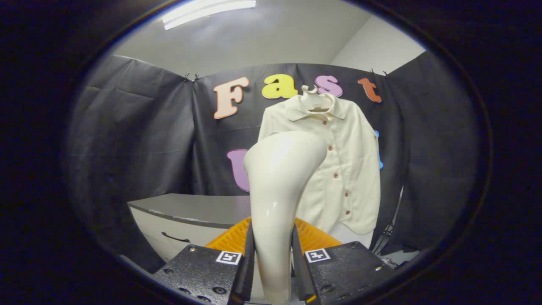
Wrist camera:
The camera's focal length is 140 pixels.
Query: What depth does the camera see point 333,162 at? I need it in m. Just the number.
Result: 0.410
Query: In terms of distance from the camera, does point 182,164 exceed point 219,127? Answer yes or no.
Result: No
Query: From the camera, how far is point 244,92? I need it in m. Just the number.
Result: 0.802
